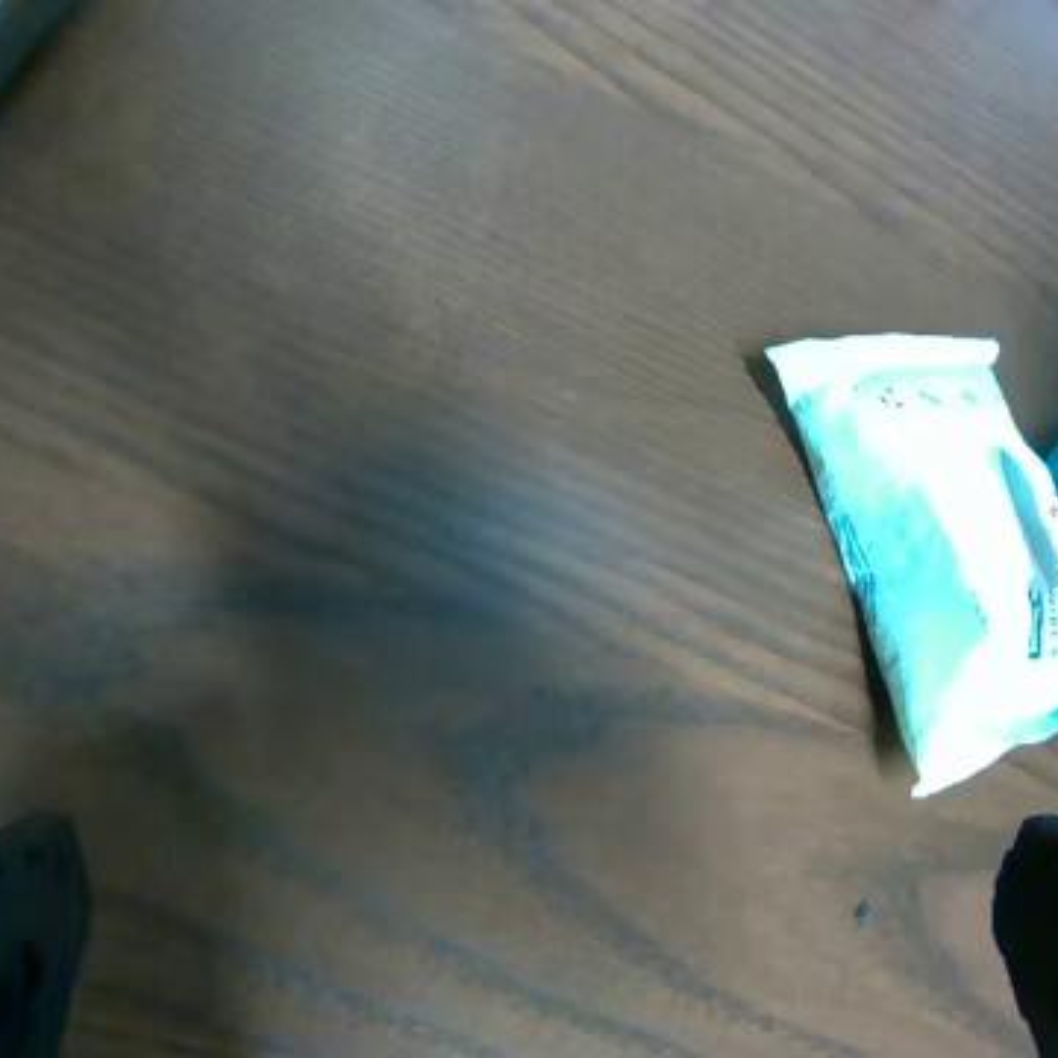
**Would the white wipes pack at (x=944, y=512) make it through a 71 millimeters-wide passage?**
Yes

